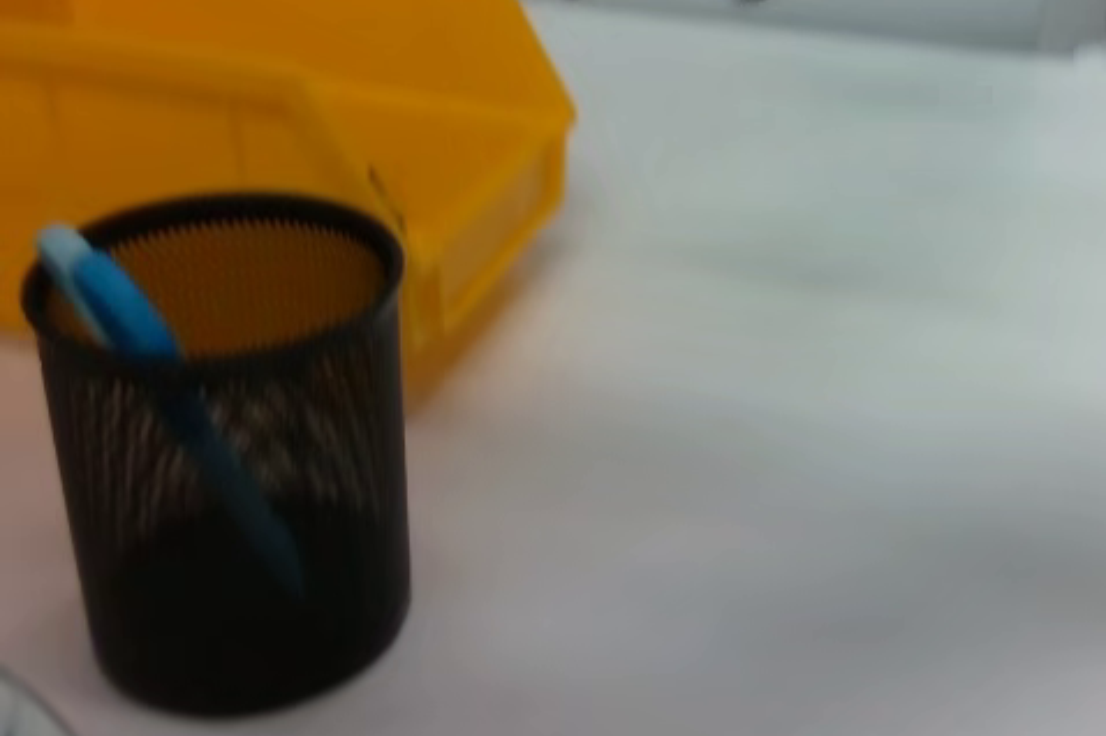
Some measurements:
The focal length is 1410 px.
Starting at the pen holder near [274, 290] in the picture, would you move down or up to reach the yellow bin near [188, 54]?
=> Up.
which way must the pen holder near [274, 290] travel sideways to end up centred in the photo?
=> Right.
